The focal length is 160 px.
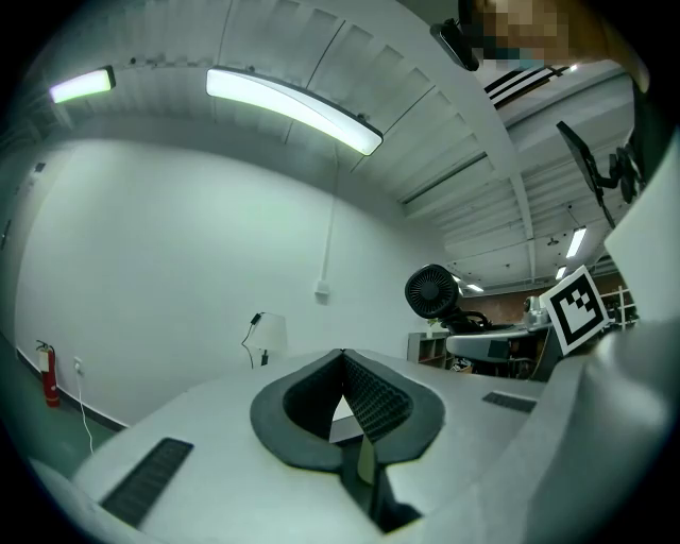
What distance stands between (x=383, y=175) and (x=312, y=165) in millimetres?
744

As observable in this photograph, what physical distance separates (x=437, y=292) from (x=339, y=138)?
3.772 ft

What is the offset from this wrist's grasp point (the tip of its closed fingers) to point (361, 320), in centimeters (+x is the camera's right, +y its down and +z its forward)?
(15.5, 34.6, 115.2)

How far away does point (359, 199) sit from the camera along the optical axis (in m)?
1.53

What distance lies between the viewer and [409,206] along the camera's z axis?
1844 mm

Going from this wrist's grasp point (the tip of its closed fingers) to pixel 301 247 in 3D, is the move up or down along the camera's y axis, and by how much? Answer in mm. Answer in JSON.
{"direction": "up", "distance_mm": 229}

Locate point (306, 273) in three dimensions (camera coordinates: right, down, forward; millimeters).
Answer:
(-246, 16, 1109)

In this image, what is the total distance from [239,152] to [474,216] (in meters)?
2.88

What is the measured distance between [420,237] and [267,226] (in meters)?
1.82

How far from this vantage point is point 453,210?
6.160 feet

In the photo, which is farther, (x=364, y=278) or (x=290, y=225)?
(x=364, y=278)

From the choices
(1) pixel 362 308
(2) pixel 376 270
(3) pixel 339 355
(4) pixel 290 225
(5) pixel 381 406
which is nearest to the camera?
(5) pixel 381 406

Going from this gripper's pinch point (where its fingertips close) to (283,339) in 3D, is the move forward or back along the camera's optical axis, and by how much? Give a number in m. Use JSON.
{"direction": "forward", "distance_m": 0.666}

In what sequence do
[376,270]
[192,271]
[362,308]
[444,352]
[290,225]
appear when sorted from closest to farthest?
[192,271], [290,225], [362,308], [376,270], [444,352]

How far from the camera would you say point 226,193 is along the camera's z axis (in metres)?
0.92

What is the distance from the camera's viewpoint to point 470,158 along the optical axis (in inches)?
43.04

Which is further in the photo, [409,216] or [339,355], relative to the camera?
[409,216]

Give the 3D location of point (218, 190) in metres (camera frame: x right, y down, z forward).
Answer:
(-0.859, -0.563, 0.887)

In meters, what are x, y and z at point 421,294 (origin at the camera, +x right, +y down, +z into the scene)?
(0.111, 0.033, 0.208)

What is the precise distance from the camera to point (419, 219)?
2062mm

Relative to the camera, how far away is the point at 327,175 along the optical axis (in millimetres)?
1387

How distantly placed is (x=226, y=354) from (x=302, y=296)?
0.59 meters

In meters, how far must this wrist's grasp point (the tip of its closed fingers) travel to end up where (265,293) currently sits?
0.97

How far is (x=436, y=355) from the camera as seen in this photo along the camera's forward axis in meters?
1.54

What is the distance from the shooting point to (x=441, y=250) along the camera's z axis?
2.25 m

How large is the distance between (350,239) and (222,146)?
135.4cm

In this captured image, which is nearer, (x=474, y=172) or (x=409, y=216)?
(x=474, y=172)
